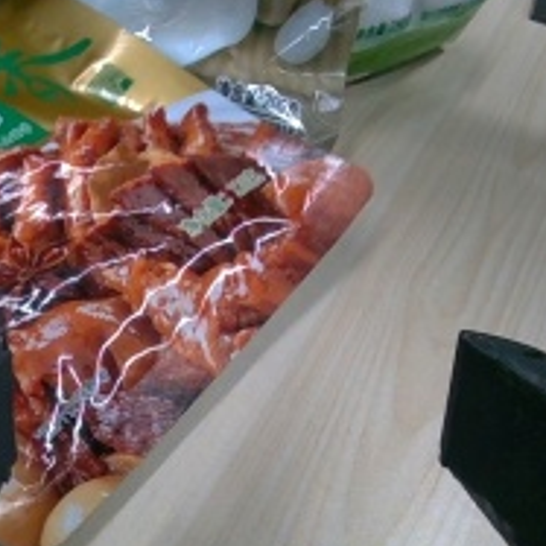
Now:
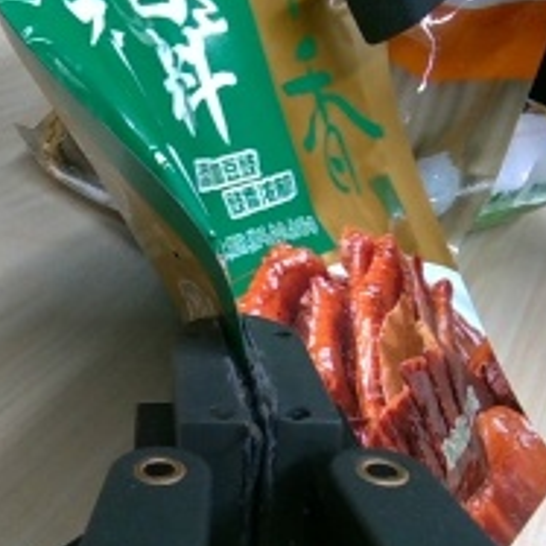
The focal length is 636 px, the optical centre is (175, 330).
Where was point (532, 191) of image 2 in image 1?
[423, 18]
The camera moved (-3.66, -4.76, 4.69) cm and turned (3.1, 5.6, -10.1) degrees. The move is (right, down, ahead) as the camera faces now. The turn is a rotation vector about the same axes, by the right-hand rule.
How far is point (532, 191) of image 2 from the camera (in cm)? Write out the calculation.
Same point in image 1: (423, 18)
Lens distortion: small
Corrected for the turn = (423, 18) rotated by (-3.1, -5.6, 10.1) degrees = (394, 109)
Parallax in x = 394 − 532 = -138 px
Pixels from centre = 394 − 175 = 219 px
Depth = (focal length × move right − pixels from centre × move ahead) ÷ parallax = (636 × (-3.66) − 219 × 4.69) ÷ (-138) = (-2327.76 − 1027.11) ÷ (-138) = -3354.87 ÷ (-138) = 24.3 cm
